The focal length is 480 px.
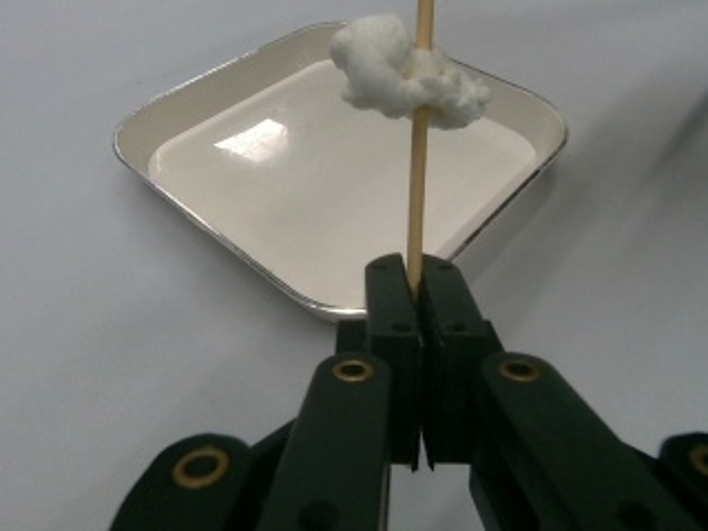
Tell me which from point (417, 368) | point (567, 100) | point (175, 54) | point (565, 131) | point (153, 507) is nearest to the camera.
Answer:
point (153, 507)

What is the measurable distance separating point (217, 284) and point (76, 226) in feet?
0.22

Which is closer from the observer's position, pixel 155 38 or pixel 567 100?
pixel 567 100

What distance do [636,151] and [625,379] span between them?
124 mm

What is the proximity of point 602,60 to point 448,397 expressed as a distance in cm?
27.3

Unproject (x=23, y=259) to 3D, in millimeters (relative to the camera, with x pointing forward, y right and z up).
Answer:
(178, -123, 2)

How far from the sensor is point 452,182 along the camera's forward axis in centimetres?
20.3

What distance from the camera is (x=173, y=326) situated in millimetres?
160

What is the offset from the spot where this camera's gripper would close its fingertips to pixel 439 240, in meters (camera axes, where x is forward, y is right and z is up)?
(0.070, 0.022, 0.017)

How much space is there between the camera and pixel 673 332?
15.9 centimetres

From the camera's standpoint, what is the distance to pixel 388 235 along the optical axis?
7.25 inches

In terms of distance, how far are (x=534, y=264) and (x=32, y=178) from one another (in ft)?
0.69

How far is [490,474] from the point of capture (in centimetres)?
7.0

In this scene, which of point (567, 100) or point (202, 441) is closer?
point (202, 441)

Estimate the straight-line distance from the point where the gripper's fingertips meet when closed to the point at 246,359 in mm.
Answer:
64

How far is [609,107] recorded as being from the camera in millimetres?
244

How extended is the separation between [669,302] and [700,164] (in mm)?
88

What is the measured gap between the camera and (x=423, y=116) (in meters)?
0.10

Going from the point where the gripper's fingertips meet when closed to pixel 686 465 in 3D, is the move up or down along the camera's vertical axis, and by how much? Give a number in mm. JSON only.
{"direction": "down", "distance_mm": 16}

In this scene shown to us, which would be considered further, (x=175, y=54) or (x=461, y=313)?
(x=175, y=54)

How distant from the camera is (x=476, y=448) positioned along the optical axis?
7.4 centimetres

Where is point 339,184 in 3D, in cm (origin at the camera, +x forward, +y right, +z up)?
(20.3, -0.6, 3.4)

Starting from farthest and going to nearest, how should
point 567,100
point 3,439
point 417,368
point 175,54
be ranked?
point 175,54 > point 567,100 > point 3,439 > point 417,368

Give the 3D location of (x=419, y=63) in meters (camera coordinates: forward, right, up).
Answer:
(0.097, 0.013, 0.041)

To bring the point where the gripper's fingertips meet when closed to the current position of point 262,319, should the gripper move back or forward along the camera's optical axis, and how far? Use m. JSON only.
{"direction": "forward", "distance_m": 0.049}

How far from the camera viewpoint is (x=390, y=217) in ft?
0.62

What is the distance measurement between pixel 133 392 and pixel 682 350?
0.17 metres
